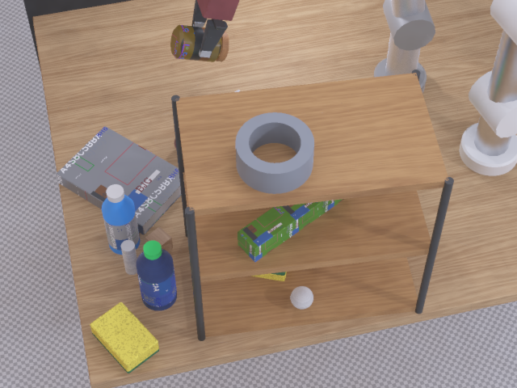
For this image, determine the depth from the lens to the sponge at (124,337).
1.80 m.

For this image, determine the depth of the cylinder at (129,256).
1.87 m.

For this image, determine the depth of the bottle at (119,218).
1.85 m.

